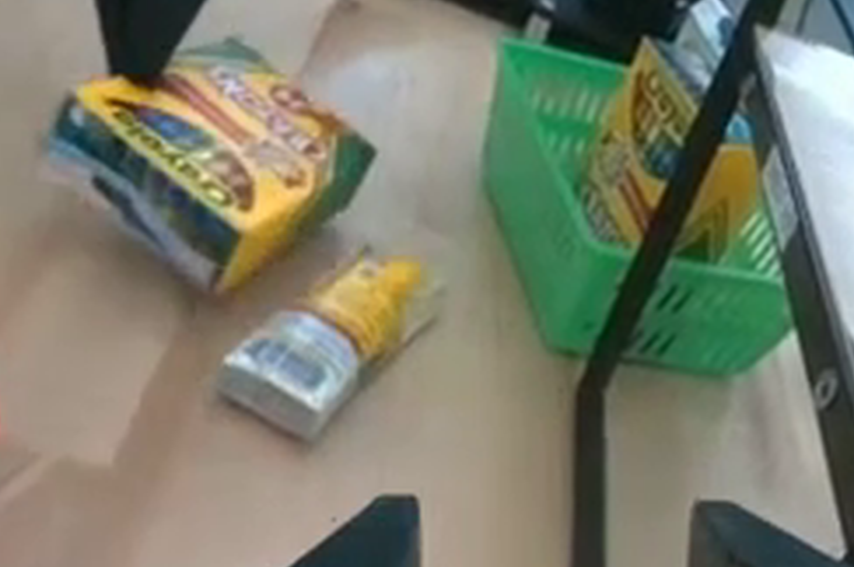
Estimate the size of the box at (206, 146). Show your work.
Physical size ≈ 7.5 cm
Edges: (138, 84), (306, 237)
Size in the image = √((306 − 138)² + (237 − 84)²) = 227 px
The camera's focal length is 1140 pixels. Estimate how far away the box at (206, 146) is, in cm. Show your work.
Depth = focal length × physical size ÷ size in the image = 1140 × 7.5 ÷ 227 = 37.7 cm
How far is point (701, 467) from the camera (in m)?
0.407
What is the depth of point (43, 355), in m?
0.337
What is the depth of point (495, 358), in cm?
41.3
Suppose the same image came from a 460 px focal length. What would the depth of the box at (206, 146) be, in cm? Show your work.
Depth = focal length × physical size ÷ size in the image = 460 × 7.5 ÷ 227 = 15.2 cm
